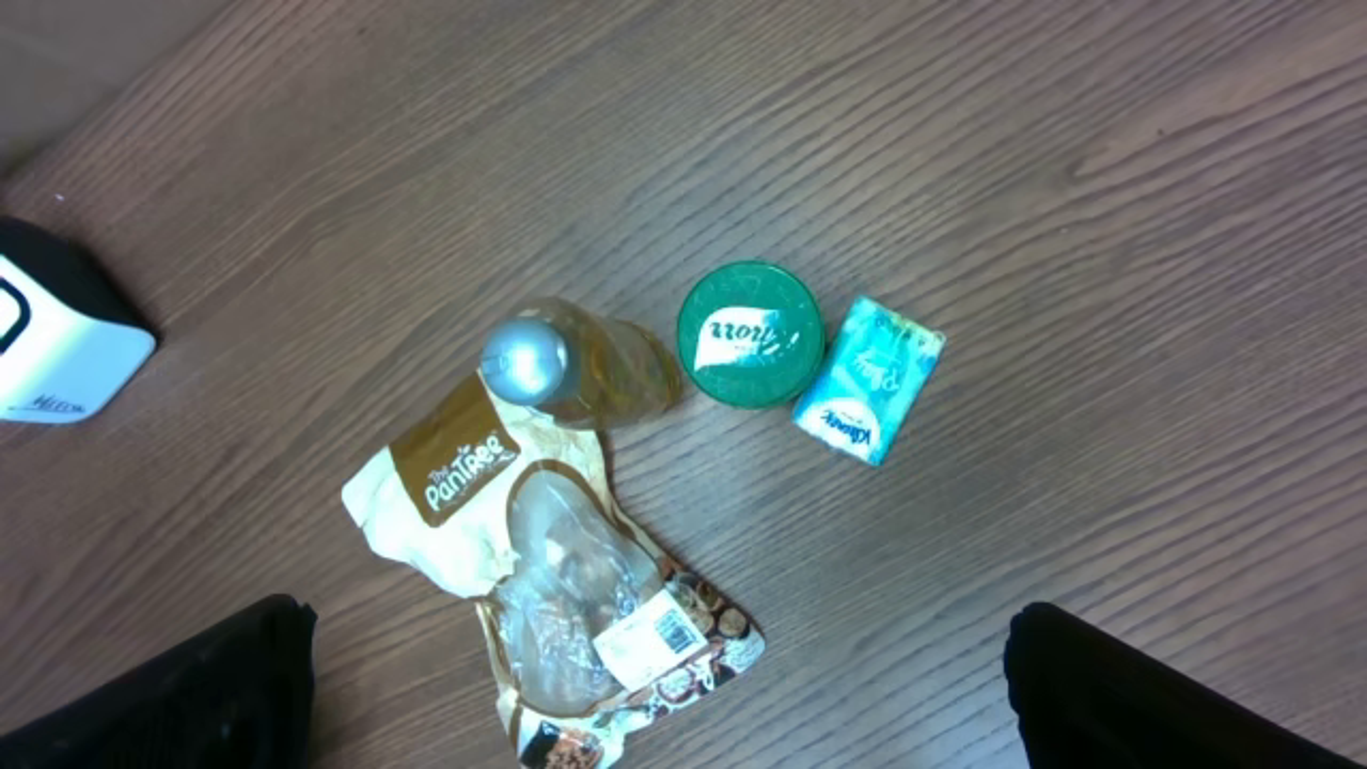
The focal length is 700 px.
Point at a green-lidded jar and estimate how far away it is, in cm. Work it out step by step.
Position in the image: (752, 334)
Opposite edges: (678, 334), (823, 334)
Span in pixels = 823 - 678 = 145 px
Actual span ≈ 6.3 cm
Depth = focal length · actual span / span in pixels = 700 · 6.3 / 145 = 30.4 cm
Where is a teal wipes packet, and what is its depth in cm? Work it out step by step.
Position in the image: (857, 402)
Opposite edges: (833, 445), (903, 317)
Span in pixels = √((903 - 833)² + (445 - 317)²) = 146 px
Actual span ≈ 7.3 cm
Depth = focal length · actual span / span in pixels = 700 · 7.3 / 146 = 35.0 cm
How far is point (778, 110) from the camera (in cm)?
38.7
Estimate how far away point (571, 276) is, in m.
0.408
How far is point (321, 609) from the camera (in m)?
0.435
